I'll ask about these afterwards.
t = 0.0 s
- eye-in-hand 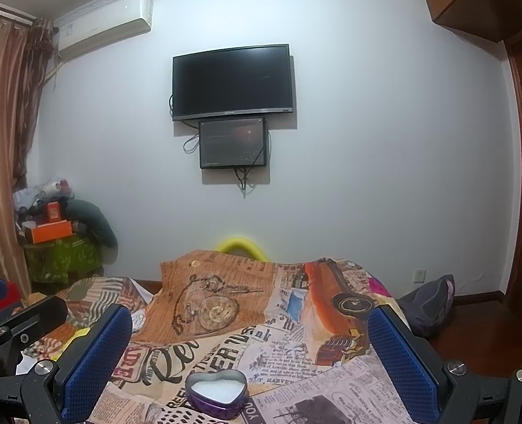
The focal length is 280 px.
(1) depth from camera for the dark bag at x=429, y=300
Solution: 1.36 meters
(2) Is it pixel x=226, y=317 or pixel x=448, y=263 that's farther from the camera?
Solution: pixel x=448, y=263
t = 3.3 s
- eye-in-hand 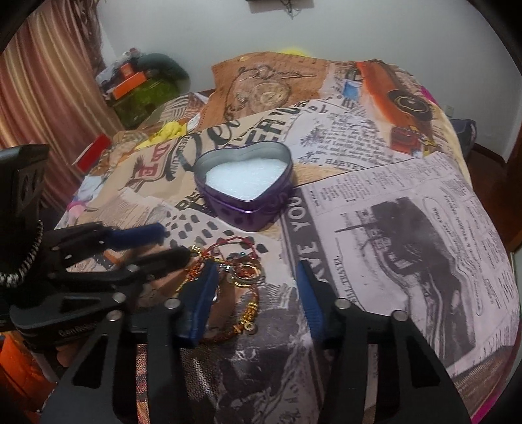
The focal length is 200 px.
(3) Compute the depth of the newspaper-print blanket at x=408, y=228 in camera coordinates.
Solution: 0.14 meters
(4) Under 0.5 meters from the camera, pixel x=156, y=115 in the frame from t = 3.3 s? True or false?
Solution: false
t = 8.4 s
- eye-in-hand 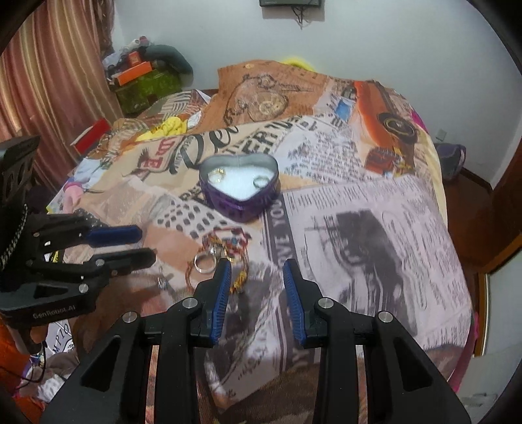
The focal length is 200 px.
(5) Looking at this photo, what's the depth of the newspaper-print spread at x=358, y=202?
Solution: 0.24 meters
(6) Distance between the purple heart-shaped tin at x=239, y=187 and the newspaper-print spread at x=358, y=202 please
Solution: 0.15 meters
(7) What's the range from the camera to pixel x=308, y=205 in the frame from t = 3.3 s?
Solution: 0.18 meters
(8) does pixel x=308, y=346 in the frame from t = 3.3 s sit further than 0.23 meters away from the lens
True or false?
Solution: false
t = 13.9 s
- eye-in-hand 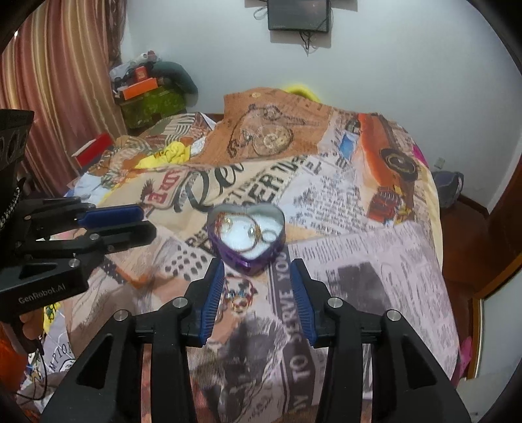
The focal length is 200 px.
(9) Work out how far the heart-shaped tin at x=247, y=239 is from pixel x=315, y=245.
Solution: 0.10 meters
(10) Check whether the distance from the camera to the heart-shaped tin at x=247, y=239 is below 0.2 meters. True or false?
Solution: false
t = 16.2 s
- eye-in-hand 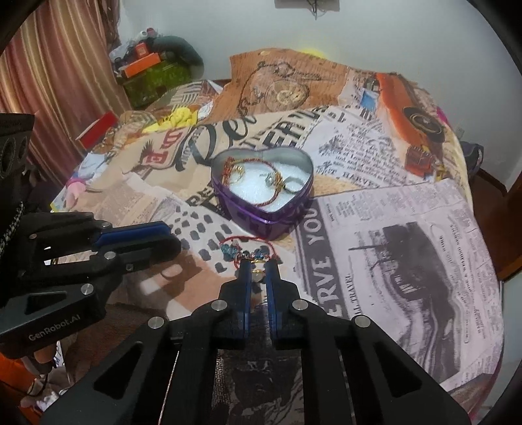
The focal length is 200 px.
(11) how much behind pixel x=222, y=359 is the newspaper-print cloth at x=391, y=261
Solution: 0.05 meters
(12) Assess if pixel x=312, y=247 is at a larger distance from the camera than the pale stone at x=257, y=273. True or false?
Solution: true
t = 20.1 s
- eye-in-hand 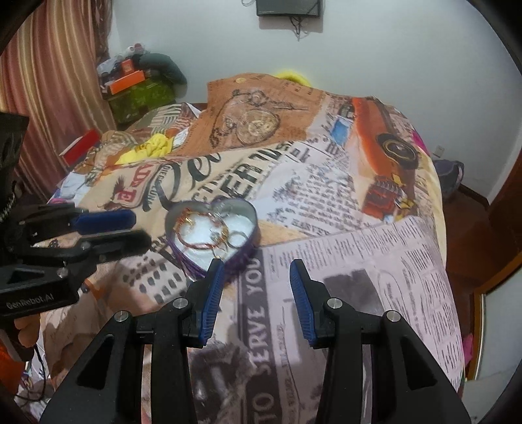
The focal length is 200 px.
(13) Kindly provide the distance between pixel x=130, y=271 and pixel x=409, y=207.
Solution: 0.40 meters
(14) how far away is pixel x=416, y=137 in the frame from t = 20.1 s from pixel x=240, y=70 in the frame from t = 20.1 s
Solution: 1.25 meters
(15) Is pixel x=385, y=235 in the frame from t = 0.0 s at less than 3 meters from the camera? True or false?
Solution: true
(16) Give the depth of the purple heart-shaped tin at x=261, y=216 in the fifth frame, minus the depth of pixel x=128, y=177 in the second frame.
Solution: -0.17 meters
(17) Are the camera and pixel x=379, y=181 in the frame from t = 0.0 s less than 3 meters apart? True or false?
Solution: true
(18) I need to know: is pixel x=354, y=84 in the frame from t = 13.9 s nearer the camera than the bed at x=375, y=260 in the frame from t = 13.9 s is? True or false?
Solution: false
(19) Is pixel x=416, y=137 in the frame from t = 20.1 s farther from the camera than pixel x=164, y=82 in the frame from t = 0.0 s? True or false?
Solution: false
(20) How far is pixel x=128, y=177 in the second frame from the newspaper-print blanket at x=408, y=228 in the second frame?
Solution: 0.43 meters
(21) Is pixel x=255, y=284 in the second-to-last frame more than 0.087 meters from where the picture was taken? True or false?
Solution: true
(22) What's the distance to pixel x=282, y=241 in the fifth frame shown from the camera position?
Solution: 0.17 meters
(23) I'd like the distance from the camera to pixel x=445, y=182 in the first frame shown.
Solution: 1.54 meters
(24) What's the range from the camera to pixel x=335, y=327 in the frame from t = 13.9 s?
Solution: 0.07 meters
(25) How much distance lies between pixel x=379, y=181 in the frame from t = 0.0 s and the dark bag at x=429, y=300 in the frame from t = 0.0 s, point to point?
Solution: 0.77 meters
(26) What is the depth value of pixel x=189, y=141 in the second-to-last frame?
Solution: 0.30 meters
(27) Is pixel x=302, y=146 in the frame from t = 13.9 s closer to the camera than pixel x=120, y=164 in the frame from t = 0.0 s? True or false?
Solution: true
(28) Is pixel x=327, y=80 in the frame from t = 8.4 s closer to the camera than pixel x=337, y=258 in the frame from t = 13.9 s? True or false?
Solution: false
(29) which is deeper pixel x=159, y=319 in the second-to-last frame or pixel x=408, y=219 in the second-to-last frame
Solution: pixel x=408, y=219 in the second-to-last frame
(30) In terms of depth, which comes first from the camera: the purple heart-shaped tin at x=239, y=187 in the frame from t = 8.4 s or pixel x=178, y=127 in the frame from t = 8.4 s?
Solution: the purple heart-shaped tin at x=239, y=187 in the frame from t = 8.4 s
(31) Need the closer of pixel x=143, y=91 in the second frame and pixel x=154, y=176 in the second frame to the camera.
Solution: pixel x=154, y=176 in the second frame
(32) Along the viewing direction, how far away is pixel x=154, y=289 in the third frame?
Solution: 0.16 meters
